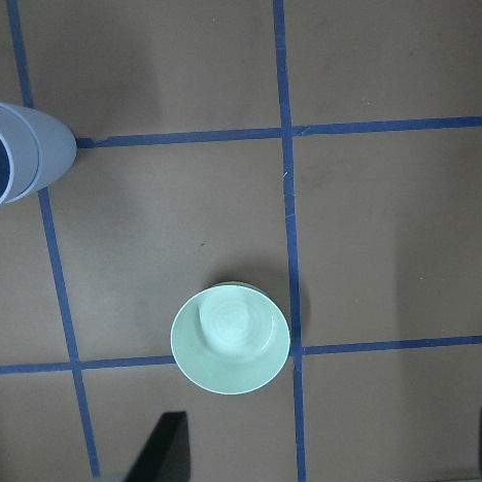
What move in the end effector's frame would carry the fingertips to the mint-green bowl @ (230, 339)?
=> Left: 8.6 centimetres / down: 7.8 centimetres / forward: 35.4 centimetres.
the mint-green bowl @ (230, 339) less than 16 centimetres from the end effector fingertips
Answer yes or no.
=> No.
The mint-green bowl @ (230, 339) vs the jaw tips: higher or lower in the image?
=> Higher.
